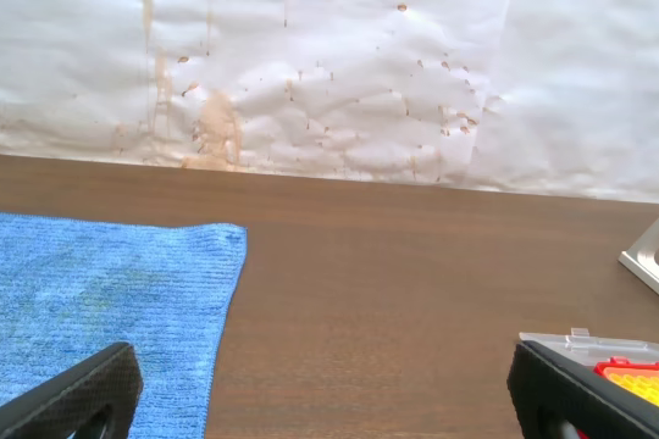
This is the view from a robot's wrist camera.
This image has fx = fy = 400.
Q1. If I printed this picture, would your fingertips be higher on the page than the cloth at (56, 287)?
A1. no

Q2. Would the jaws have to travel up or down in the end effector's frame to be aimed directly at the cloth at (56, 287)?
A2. down

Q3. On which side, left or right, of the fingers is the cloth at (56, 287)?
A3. left

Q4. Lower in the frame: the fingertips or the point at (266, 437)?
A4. the point at (266, 437)

